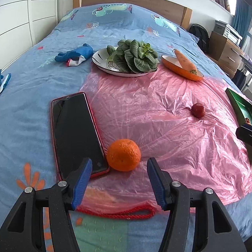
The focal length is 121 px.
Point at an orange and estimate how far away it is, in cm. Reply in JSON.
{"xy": [123, 154], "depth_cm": 14.6}
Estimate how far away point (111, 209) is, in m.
0.128
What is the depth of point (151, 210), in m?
0.126
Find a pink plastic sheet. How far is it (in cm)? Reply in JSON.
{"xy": [157, 118], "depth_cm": 20.6}
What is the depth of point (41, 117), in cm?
19.4
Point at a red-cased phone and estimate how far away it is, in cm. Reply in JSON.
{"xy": [76, 132], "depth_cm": 18.3}
